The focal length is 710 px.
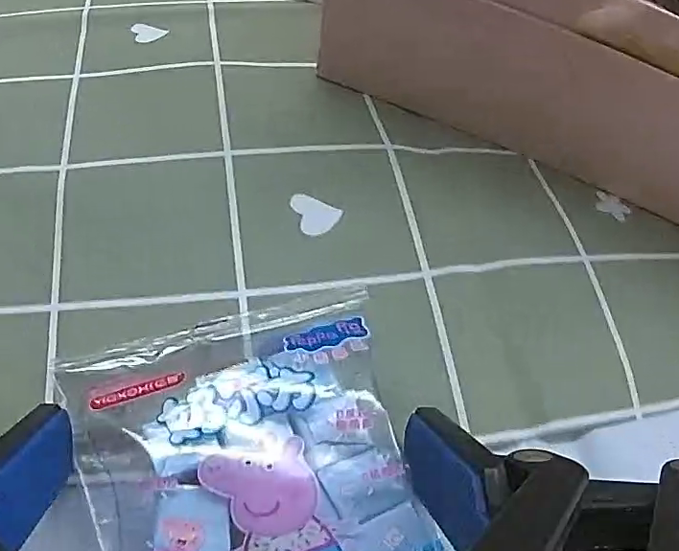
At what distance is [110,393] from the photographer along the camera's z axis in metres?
0.142

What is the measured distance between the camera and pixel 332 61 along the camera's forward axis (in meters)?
0.234

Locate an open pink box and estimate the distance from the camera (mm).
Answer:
(613, 112), 204 mm

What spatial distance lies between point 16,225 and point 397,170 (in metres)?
0.114

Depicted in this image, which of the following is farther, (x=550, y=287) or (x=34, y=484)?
(x=550, y=287)

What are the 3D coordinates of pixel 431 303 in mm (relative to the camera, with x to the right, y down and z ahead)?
(24, 7, 189)

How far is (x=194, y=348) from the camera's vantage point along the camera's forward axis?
154mm

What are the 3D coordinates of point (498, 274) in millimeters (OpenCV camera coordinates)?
(44, 0, 197)

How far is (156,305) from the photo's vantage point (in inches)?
7.07

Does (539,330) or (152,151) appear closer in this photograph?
(539,330)

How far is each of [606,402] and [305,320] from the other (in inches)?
3.24

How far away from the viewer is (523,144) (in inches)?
8.91

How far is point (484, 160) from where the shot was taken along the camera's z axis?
225 mm

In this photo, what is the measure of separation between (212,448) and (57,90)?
15.0 centimetres

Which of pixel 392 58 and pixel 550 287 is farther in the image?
pixel 392 58

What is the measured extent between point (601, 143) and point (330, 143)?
3.40 inches

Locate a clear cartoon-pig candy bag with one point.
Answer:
(263, 486)

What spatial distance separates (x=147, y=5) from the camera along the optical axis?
0.263 meters

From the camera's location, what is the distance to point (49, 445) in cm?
11.3
